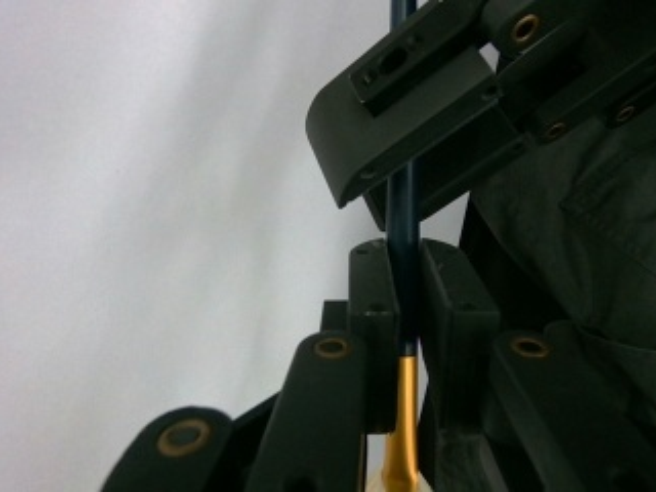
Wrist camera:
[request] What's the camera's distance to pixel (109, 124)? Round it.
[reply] Approximately 17 cm
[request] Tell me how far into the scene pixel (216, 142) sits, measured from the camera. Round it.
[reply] Approximately 17 cm
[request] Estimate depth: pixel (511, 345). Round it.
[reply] Approximately 6 cm
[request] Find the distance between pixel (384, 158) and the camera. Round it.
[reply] Approximately 8 cm
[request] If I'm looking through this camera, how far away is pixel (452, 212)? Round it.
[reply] Approximately 19 cm
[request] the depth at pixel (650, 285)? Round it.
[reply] Approximately 25 cm
